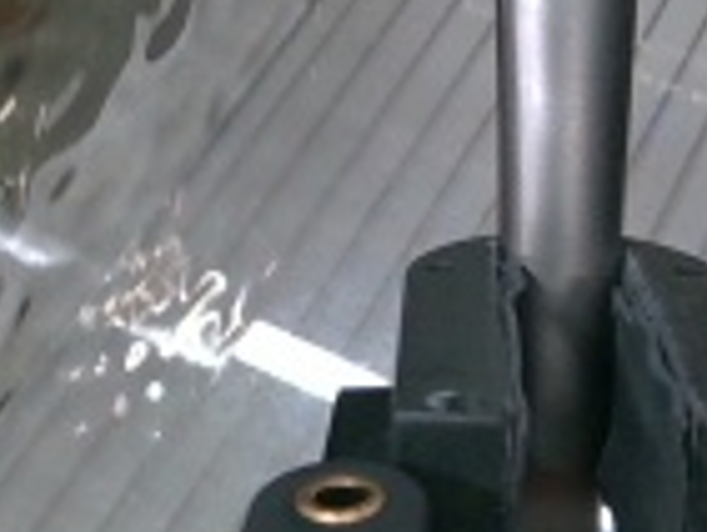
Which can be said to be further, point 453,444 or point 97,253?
point 97,253

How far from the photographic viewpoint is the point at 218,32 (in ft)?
0.699

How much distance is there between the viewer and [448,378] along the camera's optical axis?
0.251ft

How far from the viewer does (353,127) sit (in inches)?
8.78

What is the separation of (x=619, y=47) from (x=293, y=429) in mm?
124

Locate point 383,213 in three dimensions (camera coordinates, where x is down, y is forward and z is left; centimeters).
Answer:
(-1.0, 21.3, -0.6)

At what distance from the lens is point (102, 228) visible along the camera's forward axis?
0.206 m

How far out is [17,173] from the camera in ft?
0.588

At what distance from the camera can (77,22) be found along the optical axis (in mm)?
177

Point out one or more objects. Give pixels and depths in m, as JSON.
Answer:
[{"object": "slim metal utensil", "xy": [564, 22], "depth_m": 0.085}]

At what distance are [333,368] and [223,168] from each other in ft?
0.163

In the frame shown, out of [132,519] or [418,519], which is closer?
[418,519]

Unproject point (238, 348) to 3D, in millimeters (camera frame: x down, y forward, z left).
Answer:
(15, 205, 21)

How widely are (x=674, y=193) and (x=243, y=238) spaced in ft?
0.279

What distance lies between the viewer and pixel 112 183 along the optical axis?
0.663ft

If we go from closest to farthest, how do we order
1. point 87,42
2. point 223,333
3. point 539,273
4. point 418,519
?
1. point 418,519
2. point 539,273
3. point 87,42
4. point 223,333

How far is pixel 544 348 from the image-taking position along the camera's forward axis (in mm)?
91

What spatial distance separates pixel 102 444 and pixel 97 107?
0.060 m
